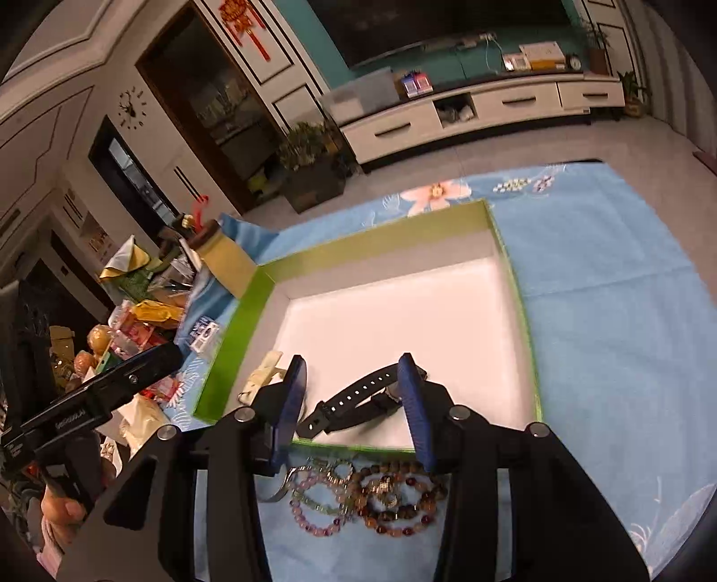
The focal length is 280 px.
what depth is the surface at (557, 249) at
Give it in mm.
Around 231 mm.
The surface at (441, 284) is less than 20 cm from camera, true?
No.
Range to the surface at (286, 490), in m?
Around 0.19 m.
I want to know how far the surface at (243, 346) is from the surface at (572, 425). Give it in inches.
Around 13 in.
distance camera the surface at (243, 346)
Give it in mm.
Around 287 mm.
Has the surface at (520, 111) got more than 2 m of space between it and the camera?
No.
